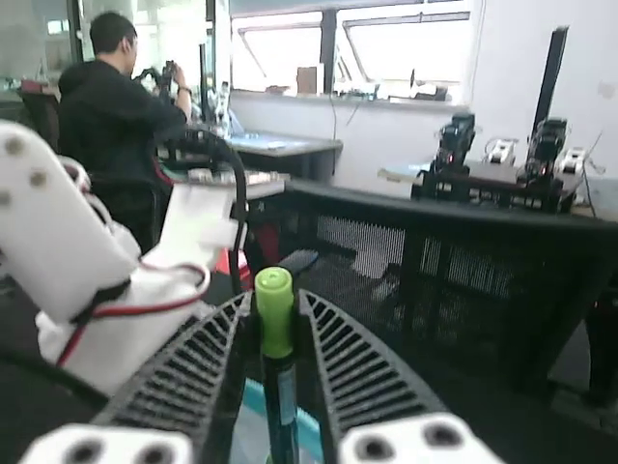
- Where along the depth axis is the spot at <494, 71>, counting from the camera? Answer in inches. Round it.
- about 81 in
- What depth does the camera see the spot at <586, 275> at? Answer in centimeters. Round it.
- about 41 cm
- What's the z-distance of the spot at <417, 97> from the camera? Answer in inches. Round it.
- about 89 in
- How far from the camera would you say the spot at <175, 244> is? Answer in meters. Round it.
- about 0.18 m
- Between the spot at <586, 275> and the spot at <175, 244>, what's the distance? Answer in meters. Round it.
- about 0.39 m
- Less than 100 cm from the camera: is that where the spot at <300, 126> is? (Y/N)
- N
